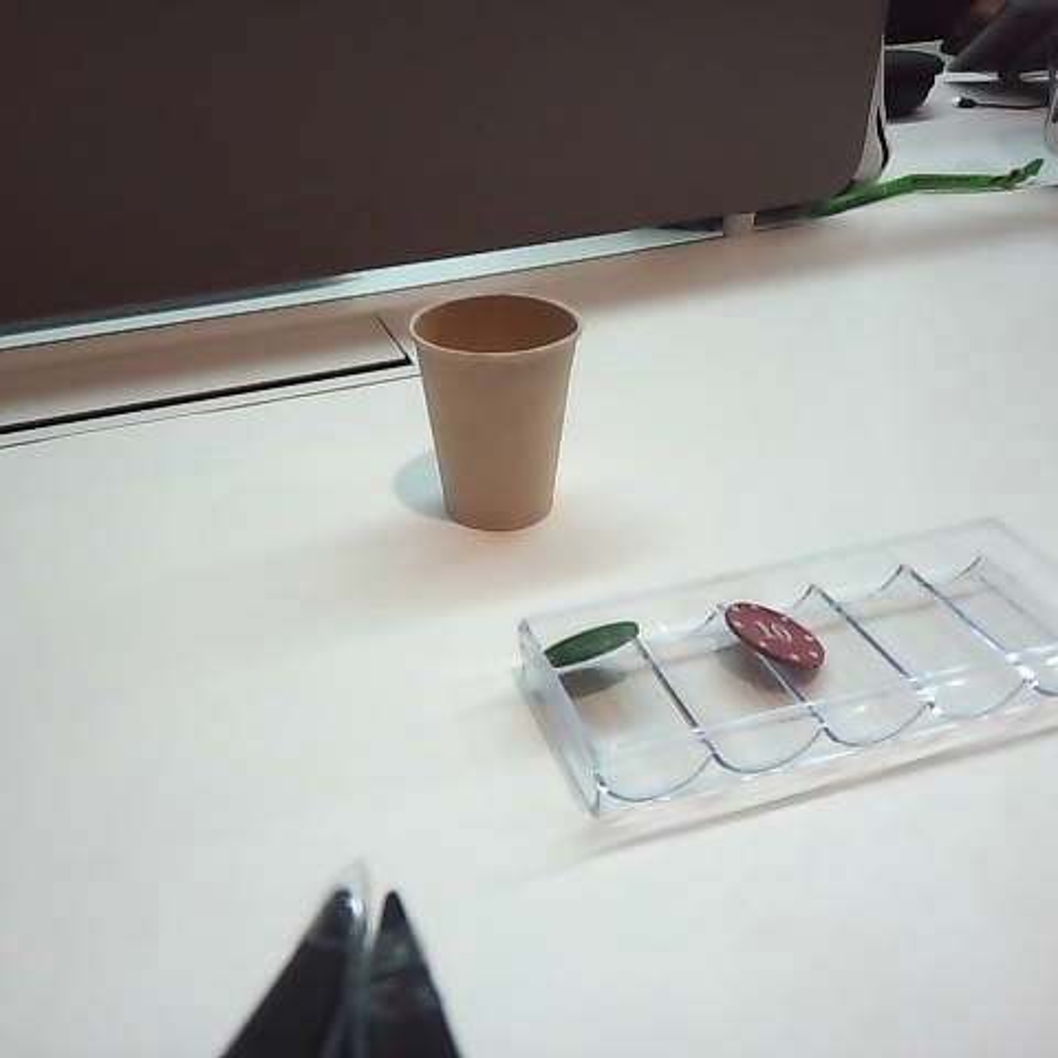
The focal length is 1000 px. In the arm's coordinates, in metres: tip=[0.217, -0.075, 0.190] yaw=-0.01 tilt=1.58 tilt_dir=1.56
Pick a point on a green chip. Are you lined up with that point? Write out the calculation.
Green chip: pixel (594, 644)
Spot straight below the gripper: below the image
Gap right in the image ≈ 0.042 m
Gap up in the image ≈ 0.230 m
Image right, in the arm's axes = (cos(yaw), sin(yaw)) = (cos(-0.01), sin(-0.01)) = (1.000, -0.010)
Image up, in the arm's axes = (-sin(yaw), cos(yaw)) = (0.010, 1.000)
Move = gap right × image right + gap up × image up = 0.042 × (1.000, -0.010) + 0.230 × (0.010, 1.000) = (0.044, 0.230) m
Goal = tip + move = (0.217, -0.075) + (0.044, 0.230) = (0.261, 0.155) m
Length of the move = √(0.044² + 0.230²) = 0.234 m
Lined up (within 0.02 m)? 0.234 ≥ 0.02, so no
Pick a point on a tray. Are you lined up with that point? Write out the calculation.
Tray: pixel (1037, 640)
Spot straight below the gripper: below the image
Gap right in the image ≈ 0.209 m
Gap up in the image ≈ 0.250 m
Image right, in the arm's axes = (cos(yaw), sin(yaw)) = (cos(-0.01), sin(-0.01)) = (1.000, -0.010)
Image up, in the arm's axes = (-sin(yaw), cos(yaw)) = (0.010, 1.000)
Move = gap right × image right + gap up × image up = 0.209 × (1.000, -0.010) + 0.250 × (0.010, 1.000) = (0.211, 0.248) m
Goal = tip + move = (0.217, -0.075) + (0.211, 0.248) = (0.428, 0.173) m
Length of the move = √(0.211² + 0.248²) = 0.326 m
Lined up (within 0.02 m)? 0.326 ≥ 0.02, so no
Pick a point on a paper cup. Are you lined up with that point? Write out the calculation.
Paper cup: pixel (497, 411)
Spot straight below the gripper: below the image
Gap right in the image ≈ 0.013 m
Gap up in the image ≈ 0.324 m
Image right, in the arm's axes = (cos(yaw), sin(yaw)) = (cos(-0.01), sin(-0.01)) = (1.000, -0.010)
Image up, in the arm's axes = (-sin(yaw), cos(yaw)) = (0.010, 1.000)
Move = gap right × image right + gap up × image up = 0.013 × (1.000, -0.010) + 0.324 × (0.010, 1.000) = (0.016, 0.324) m
Goal = tip + move = (0.217, -0.075) + (0.016, 0.324) = (0.233, 0.249) m
Length of the move = √(0.016² + 0.324²) = 0.324 m
Lined up (within 0.02 m)? 0.324 ≥ 0.02, so no
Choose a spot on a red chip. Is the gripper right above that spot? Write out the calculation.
Red chip: pixel (772, 635)
Spot straight below the gripper: below the image
Gap right in the image ≈ 0.109 m
Gap up in the image ≈ 0.245 m
Image right, in the arm's axes = (cos(yaw), sin(yaw)) = (cos(-0.01), sin(-0.01)) = (1.000, -0.010)
Image up, in the arm's axes = (-sin(yaw), cos(yaw)) = (0.010, 1.000)
Move = gap right × image right + gap up × image up = 0.109 × (1.000, -0.010) + 0.245 × (0.010, 1.000) = (0.111, 0.244) m
Goal = tip + move = (0.217, -0.075) + (0.111, 0.244) = (0.328, 0.169) m
Length of the move = √(0.111² + 0.244²) = 0.268 m
Lined up (within 0.02 m)? 0.268 ≥ 0.02, so no
